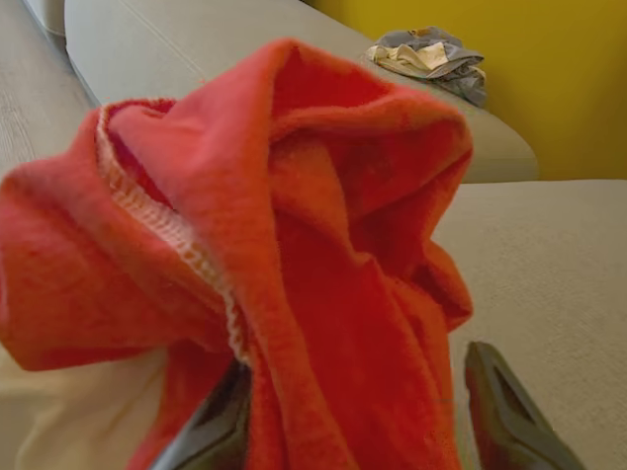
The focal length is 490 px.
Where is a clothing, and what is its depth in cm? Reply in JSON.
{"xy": [422, 54], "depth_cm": 83.6}
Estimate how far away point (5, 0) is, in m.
1.742
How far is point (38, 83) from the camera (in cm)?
128.4
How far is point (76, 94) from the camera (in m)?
1.286
